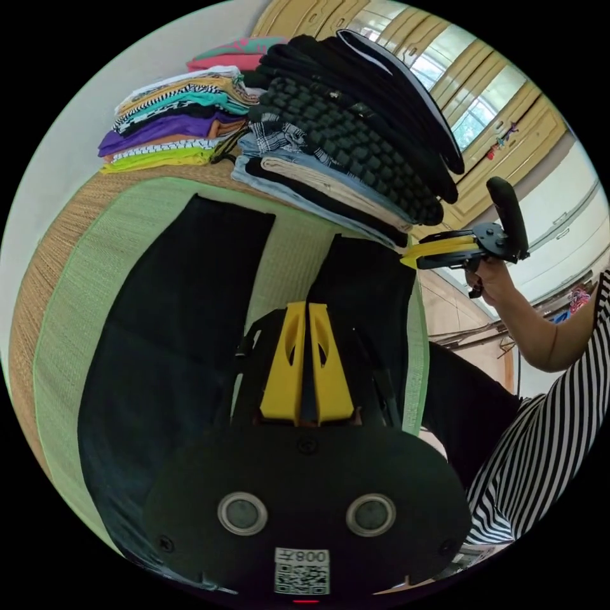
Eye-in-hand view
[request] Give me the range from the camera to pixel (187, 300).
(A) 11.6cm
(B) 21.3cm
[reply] B
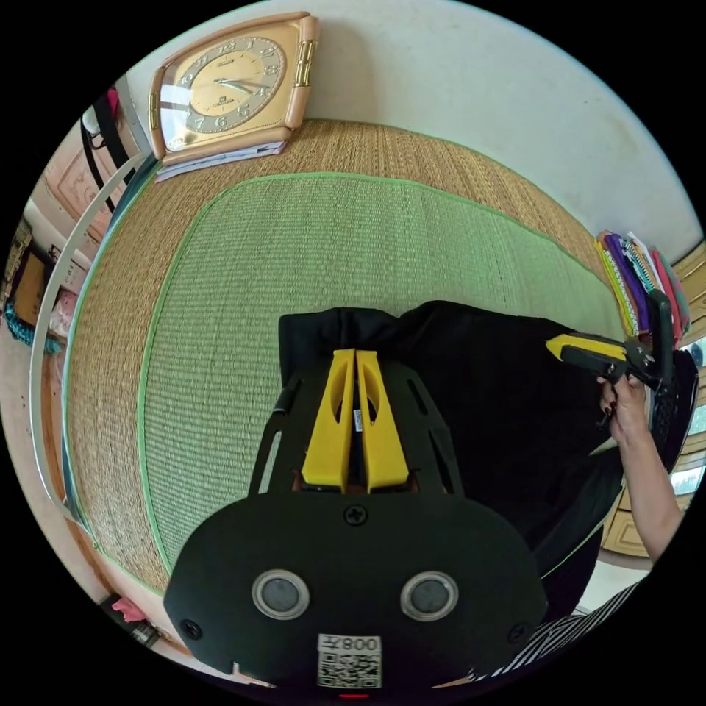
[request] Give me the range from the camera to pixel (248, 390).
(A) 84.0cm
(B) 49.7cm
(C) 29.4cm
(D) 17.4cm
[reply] D
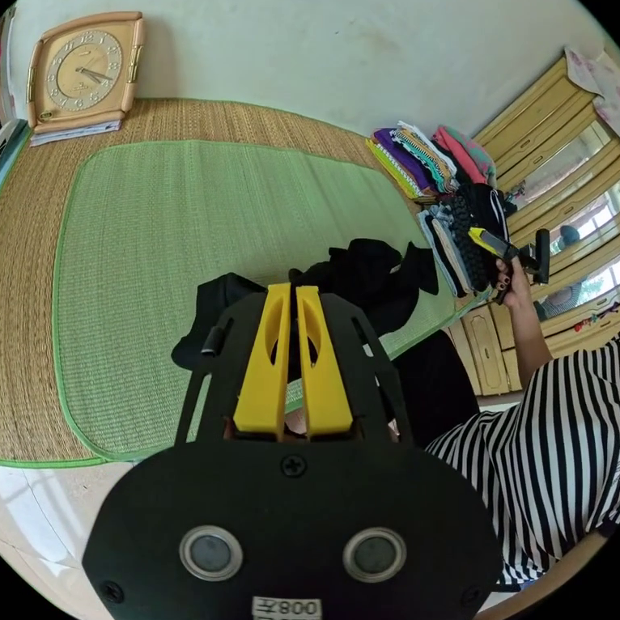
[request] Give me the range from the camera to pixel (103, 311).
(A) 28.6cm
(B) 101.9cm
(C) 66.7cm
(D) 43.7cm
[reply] A
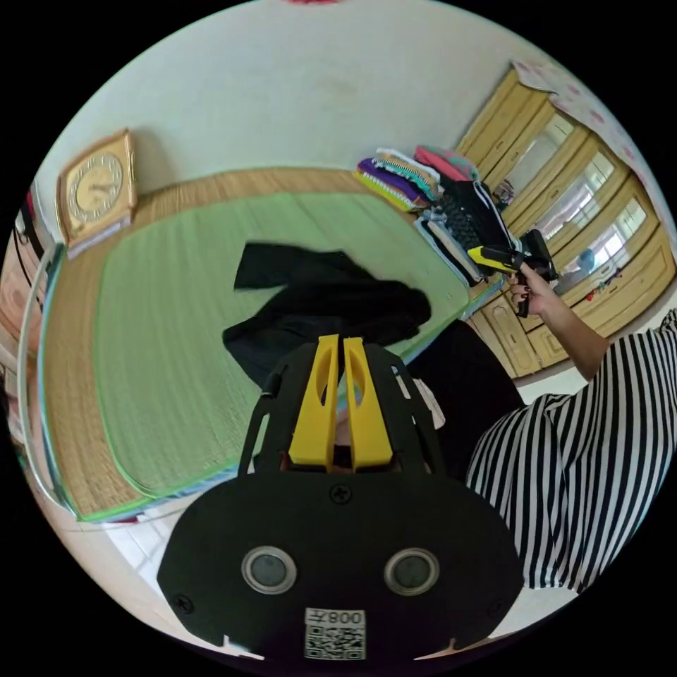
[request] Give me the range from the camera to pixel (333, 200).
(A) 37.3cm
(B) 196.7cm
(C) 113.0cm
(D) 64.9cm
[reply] D
